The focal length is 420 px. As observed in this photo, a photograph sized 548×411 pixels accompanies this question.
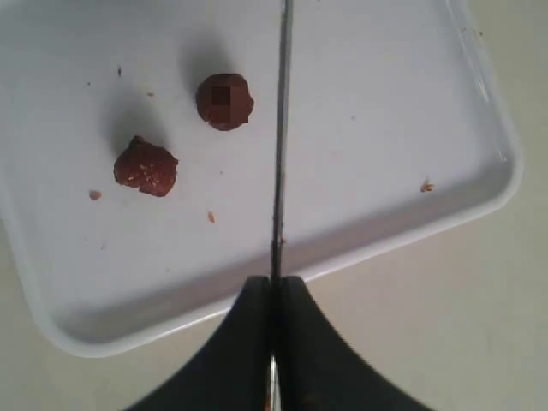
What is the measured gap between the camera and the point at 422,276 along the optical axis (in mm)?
225

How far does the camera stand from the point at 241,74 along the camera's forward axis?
0.223 meters

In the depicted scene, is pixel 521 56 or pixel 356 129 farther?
pixel 521 56

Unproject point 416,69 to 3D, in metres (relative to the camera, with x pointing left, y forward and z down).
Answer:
(-0.081, 0.237, -0.067)

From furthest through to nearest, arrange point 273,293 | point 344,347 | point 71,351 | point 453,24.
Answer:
point 453,24 → point 71,351 → point 273,293 → point 344,347

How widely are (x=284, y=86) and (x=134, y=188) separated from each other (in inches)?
3.69

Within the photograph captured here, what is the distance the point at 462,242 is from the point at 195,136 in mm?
154

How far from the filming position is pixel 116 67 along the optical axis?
0.702 ft

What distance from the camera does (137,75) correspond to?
8.46 inches

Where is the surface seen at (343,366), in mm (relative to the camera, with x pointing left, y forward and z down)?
(-12, 74, 31)

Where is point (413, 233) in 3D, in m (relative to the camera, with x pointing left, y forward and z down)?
(-0.073, 0.220, 0.023)

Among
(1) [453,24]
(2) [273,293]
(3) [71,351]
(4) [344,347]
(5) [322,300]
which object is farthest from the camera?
(1) [453,24]

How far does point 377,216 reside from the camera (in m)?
0.225

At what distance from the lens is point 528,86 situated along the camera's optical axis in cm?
24.8

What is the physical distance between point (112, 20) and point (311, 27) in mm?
103

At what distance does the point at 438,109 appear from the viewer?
23.7cm

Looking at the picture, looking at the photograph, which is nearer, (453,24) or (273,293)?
(273,293)

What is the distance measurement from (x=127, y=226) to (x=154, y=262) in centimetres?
2.2

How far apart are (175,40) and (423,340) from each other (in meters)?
0.202

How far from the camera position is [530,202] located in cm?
23.9

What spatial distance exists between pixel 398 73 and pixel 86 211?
17.9cm

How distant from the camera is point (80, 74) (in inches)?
8.31
